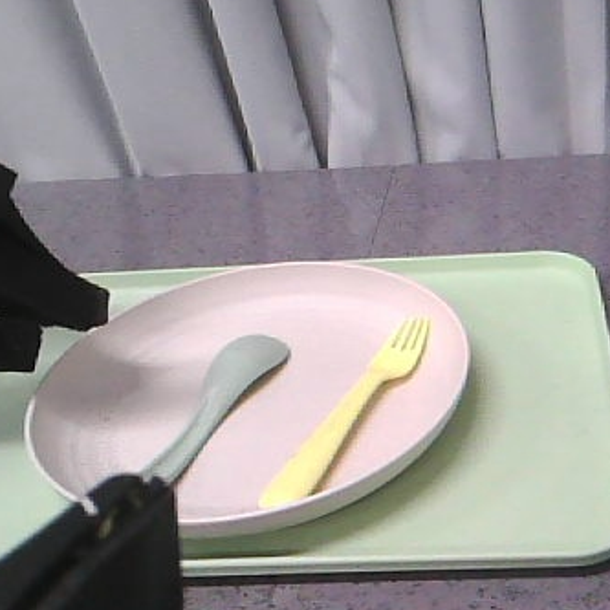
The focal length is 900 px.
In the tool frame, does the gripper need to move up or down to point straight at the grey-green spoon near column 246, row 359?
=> Down
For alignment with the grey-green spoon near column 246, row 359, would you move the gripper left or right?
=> Left
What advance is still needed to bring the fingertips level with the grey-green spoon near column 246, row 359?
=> 36 cm
